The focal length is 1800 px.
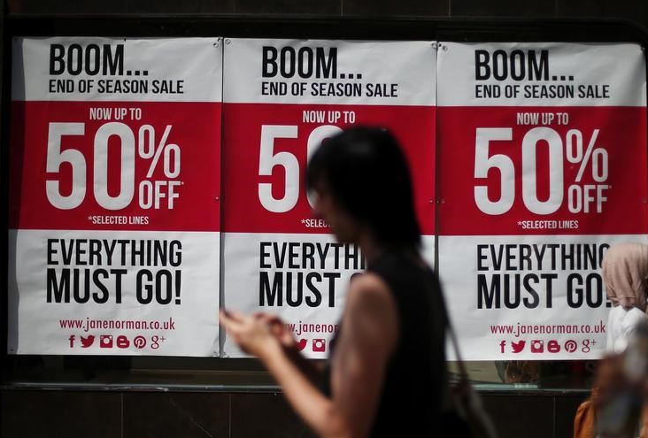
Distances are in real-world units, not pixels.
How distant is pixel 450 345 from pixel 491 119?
1.74 meters

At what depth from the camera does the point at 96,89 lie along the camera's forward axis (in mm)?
13667

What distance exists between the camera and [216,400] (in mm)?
13591

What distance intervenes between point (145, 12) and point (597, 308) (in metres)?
4.09

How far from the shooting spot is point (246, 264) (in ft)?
44.3

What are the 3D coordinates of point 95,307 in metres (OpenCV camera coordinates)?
(-1.73, 0.67, 13.58)

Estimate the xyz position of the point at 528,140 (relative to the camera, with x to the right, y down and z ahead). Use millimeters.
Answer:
(1541, -595, 13579)

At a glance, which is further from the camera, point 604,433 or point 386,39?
point 386,39

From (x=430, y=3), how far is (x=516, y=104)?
1011mm

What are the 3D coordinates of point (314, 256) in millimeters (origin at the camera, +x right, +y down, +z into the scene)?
(-70, 279, 13507)

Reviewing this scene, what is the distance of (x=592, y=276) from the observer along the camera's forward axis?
1353cm

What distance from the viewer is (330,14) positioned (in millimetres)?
13613

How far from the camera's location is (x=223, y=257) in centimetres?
1354

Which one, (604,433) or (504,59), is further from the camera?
(504,59)

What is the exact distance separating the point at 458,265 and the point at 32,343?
10.8ft

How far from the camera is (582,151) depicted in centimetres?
1356

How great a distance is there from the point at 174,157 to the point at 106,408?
1.98 metres

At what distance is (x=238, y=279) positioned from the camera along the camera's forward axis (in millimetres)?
13530

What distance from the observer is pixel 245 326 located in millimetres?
4531

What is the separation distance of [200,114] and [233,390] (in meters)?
2.10

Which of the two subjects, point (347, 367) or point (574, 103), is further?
point (574, 103)
